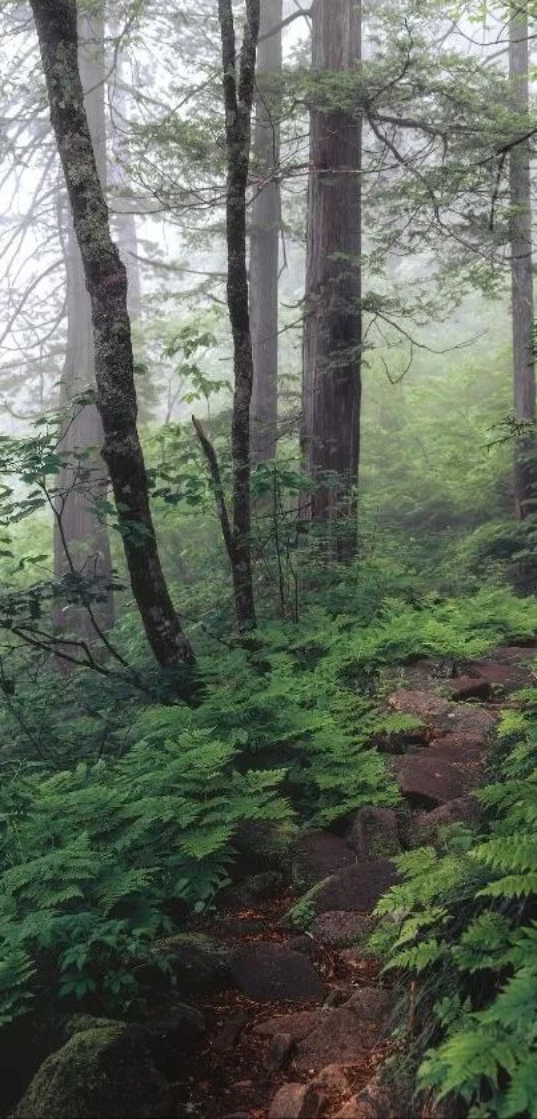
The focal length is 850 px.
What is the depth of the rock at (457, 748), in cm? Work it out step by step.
Edges: (427, 749), (485, 749)
Physical size ≈ 36.3 cm
Size in the image = 485 − 427 = 58 px
Depth = focal length × physical size / size in the image = 850 × 36.3 / 58 = 532.0 cm
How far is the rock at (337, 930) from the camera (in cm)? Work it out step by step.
Edges: (309, 928), (369, 932)
Physical size ≈ 26.0 cm
Size in the image = √((369 − 309)² + (932 − 928)²) = 60 px
Depth = focal length × physical size / size in the image = 850 × 26.0 / 60 = 368.3 cm
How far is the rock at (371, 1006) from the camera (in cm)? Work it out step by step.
Edges: (346, 1007), (391, 1007)
Physical size ≈ 16.0 cm
Size in the image = 391 − 346 = 45 px
Depth = focal length × physical size / size in the image = 850 × 16.0 / 45 = 302.2 cm
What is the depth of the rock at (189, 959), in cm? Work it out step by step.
Edges: (158, 953), (229, 953)
Physical size ≈ 29.2 cm
Size in the image = 229 − 158 = 71 px
Depth = focal length × physical size / size in the image = 850 × 29.2 / 71 = 349.6 cm
